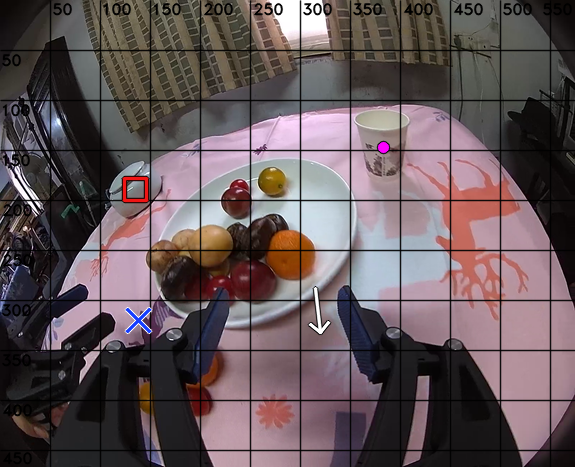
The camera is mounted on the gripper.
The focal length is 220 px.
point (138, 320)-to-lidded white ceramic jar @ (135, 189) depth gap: 6 in
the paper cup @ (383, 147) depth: 9 in
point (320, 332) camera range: 7 in
